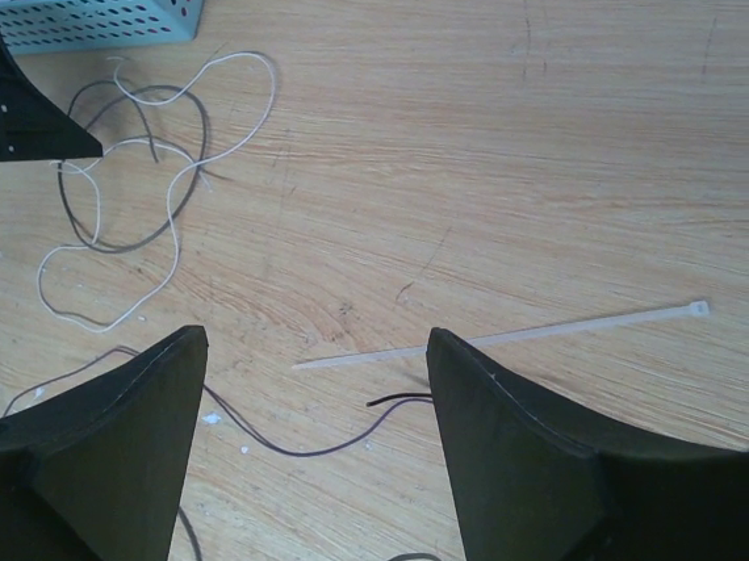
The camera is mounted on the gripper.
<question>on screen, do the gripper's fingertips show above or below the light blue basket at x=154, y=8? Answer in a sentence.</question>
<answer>The gripper's fingertips appear below the light blue basket at x=154, y=8 in the picture.</answer>
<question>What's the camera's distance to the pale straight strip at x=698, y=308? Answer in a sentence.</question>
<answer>The distance between the lens and the pale straight strip at x=698, y=308 is 279mm.</answer>
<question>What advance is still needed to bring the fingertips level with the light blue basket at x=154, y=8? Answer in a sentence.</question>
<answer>Ignoring sideways offset, the light blue basket is ahead of the fingertips along the gripper's pointing direction by 350mm.</answer>
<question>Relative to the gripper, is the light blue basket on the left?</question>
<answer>Yes.</answer>
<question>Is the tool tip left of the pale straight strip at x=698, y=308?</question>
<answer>Yes.</answer>
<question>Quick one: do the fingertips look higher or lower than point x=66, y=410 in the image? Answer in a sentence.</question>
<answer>In the image, the fingertips appear higher than point x=66, y=410.</answer>
